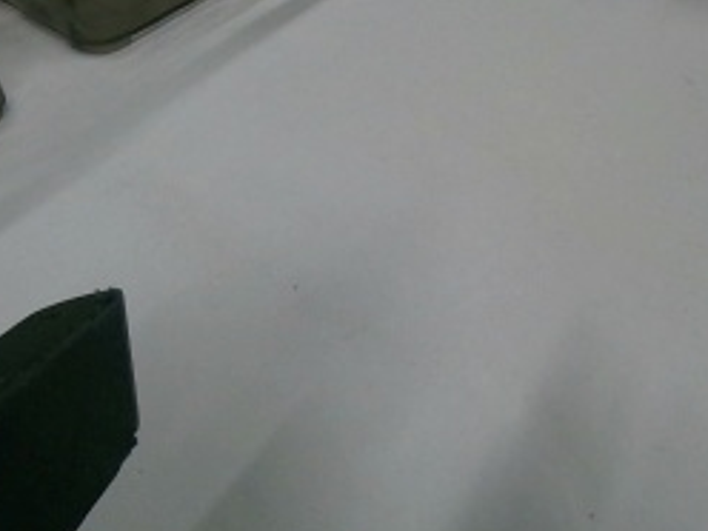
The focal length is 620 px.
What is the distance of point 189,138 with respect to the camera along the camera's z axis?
0.18 metres

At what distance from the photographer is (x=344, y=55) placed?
0.681ft

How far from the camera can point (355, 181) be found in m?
0.17

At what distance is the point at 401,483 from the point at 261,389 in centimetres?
3.6

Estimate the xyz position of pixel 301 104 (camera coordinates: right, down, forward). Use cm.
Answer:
(-1.6, -4.9, 19.1)

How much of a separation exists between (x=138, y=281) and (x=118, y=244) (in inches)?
0.50

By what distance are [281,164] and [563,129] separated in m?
0.09

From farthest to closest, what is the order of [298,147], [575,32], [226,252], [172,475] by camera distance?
[575,32] > [298,147] > [226,252] > [172,475]

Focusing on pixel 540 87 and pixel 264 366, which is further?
pixel 540 87

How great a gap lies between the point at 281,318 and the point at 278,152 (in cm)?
5.5

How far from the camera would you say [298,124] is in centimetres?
18.5

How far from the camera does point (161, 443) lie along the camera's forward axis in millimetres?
126

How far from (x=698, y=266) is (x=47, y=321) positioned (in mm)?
158

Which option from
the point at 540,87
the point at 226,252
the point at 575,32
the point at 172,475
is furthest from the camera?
the point at 575,32

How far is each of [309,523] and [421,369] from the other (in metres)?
0.04

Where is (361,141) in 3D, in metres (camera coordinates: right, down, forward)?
(0.002, -0.037, 0.183)

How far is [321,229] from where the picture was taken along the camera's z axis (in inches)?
6.37

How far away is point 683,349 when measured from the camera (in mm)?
148

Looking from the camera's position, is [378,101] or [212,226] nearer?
[212,226]

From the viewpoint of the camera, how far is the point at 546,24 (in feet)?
0.76

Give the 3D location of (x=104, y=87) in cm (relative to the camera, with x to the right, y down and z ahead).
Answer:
(-7.5, -5.3, 18.8)

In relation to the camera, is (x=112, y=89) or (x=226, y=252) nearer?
(x=226, y=252)

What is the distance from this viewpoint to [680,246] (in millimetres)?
169
